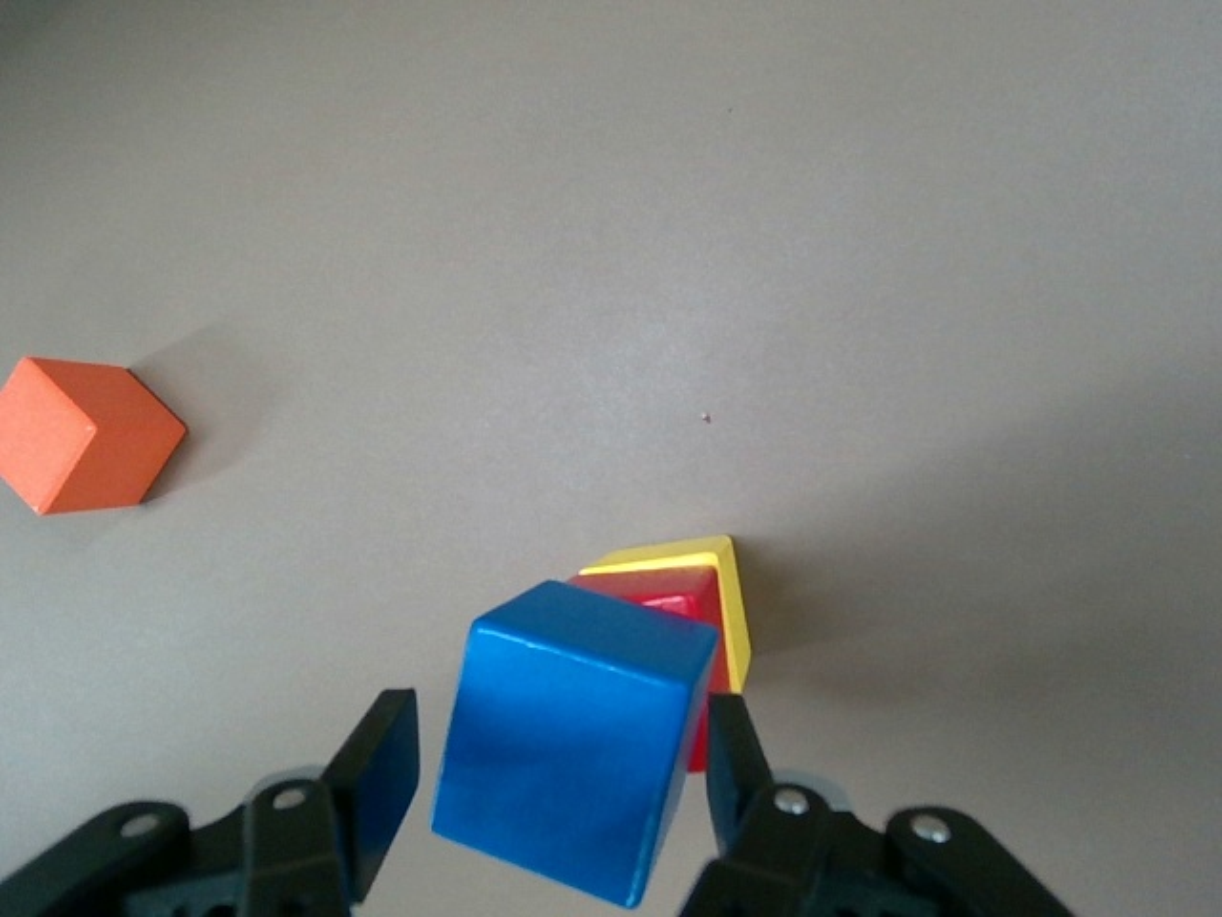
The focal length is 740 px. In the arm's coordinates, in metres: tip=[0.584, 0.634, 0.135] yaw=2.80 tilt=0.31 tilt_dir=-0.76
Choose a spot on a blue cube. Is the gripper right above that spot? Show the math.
Blue cube: at (573, 761)
Going straight down, the gripper lands at: (567, 730)
Error right in the image ≈ 0.007 m
Error up in the image ≈ -0.001 m
Image right, in the arm's axes = (cos(yaw), sin(yaw)) = (cos(2.80), sin(2.80)) = (-0.942, 0.335)
Image up, in the arm's axes = (-sin(yaw), cos(yaw)) = (-0.335, -0.942)
Move = error right · image right + error up · image up = 0.007 · (-0.942, 0.335) + (-0.001) · (-0.335, -0.942) = (-0.006, 0.003) m
Goal = tip + move = (0.584, 0.634) + (-0.006, 0.003) = (0.578, 0.637) m
Distance to move = √((-0.006)² + 0.003²) = 0.007 m
Lined up (within 0.02 m)? 0.007 < 0.02, so yes
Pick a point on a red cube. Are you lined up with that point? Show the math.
Red cube: at (663, 604)
Going straight down, the gripper lands at: (567, 730)
Error right in the image ≈ 0.014 m
Error up in the image ≈ 0.022 m
Image right, in the arm's axes = (cos(yaw), sin(yaw)) = (cos(2.80), sin(2.80)) = (-0.942, 0.335)
Image up, in the arm's axes = (-sin(yaw), cos(yaw)) = (-0.335, -0.942)
Move = error right · image right + error up · image up = 0.014 · (-0.942, 0.335) + 0.022 · (-0.335, -0.942) = (-0.021, -0.016) m
Goal = tip + move = (0.584, 0.634) + (-0.021, -0.016) = (0.563, 0.618) m
Distance to move = √((-0.021)² + (-0.016)²) = 0.026 m
Lined up (within 0.02 m)? 0.026 ≥ 0.02, so no
